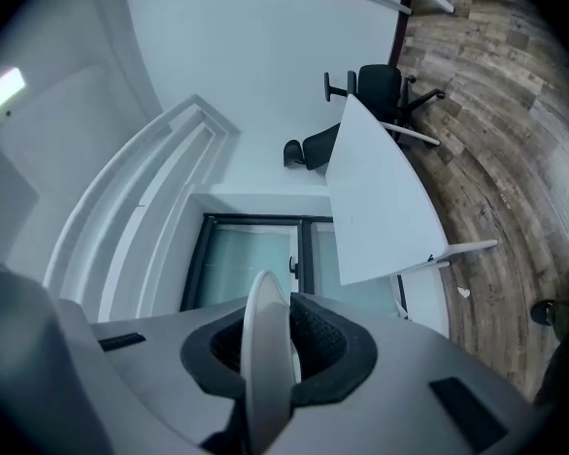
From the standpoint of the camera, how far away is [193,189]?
101.9 cm

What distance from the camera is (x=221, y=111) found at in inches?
49.51

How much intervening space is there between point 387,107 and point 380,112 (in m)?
0.059

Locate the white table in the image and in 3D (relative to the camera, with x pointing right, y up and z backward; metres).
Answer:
(380, 198), at (0.319, 0.096, -0.437)

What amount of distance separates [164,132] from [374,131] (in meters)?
2.195

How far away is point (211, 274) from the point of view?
1067 millimetres

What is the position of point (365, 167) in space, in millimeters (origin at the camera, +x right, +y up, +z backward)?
(322, 237, -517)

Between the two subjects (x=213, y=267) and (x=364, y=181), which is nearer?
(x=364, y=181)

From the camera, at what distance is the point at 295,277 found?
1076 millimetres

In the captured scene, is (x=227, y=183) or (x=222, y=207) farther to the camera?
(x=222, y=207)

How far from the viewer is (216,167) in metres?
1.223

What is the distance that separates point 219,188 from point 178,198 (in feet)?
1.157

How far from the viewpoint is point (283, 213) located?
122.3 cm

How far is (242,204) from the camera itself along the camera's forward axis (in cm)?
111.4

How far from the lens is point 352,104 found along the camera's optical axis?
539 mm

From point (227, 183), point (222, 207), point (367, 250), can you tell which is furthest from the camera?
point (222, 207)

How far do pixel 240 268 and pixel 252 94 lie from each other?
1633 millimetres

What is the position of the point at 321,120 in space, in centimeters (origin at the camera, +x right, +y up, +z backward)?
(40.7, 113.7, -133.7)
